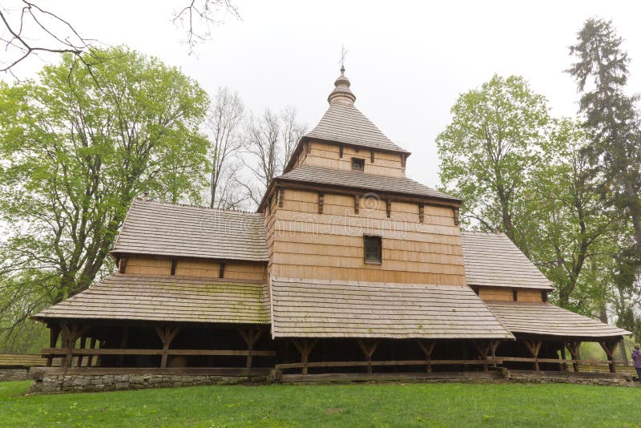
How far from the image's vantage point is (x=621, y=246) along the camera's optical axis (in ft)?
67.3

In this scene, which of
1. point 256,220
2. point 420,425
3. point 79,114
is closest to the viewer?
point 420,425

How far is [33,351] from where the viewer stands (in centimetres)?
3017

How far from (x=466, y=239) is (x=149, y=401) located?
14199 mm

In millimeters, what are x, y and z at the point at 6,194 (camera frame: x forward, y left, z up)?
(16328, 14127, 882)

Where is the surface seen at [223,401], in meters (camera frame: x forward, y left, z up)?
(7.65, 2.05, -3.96)

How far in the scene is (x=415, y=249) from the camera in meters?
13.0

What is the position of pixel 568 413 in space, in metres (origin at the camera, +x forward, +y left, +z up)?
(7.14, -4.87, -3.91)

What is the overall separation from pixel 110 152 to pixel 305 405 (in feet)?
52.7

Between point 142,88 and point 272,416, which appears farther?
point 142,88

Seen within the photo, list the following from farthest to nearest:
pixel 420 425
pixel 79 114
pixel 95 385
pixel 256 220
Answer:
pixel 79 114 > pixel 256 220 > pixel 95 385 > pixel 420 425

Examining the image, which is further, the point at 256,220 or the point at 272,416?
the point at 256,220

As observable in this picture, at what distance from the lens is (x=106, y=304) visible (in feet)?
33.6

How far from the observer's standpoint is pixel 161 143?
19.6 metres

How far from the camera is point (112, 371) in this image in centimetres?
996

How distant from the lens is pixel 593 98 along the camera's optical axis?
18609 mm

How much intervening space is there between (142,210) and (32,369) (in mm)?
6045

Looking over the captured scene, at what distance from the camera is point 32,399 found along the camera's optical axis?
8250mm

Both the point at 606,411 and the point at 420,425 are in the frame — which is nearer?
the point at 420,425

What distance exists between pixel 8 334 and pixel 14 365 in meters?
1.26

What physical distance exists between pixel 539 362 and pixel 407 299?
6.47 m

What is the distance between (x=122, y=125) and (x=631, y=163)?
82.9 feet

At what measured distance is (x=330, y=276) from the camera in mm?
11977
